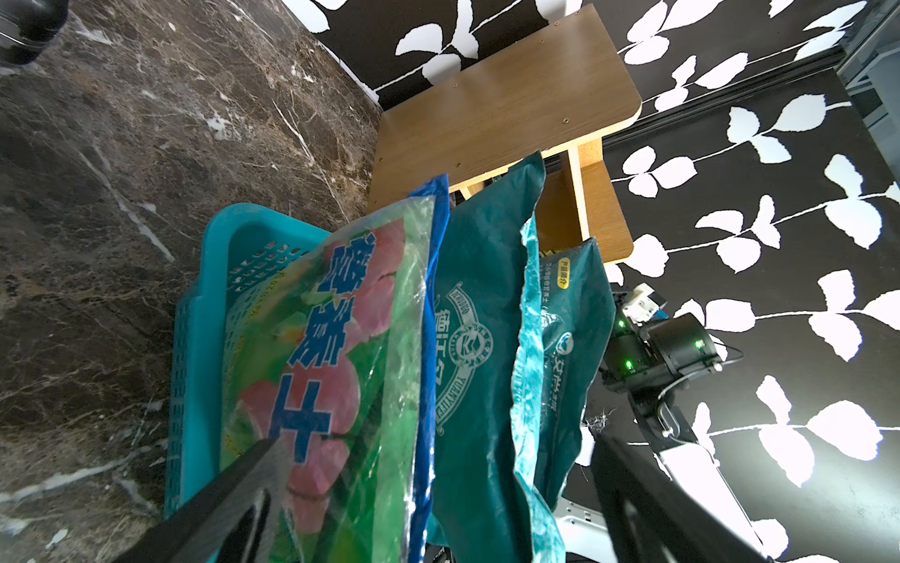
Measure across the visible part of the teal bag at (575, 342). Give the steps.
Real size ≈ 15.3 cm
Opposite edges: (572, 465), (579, 245)
Size in the image = sqrt((579 - 572)^2 + (465 - 245)^2) = 220 px
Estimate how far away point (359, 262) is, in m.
0.13
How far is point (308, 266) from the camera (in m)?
0.15
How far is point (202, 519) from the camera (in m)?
0.06
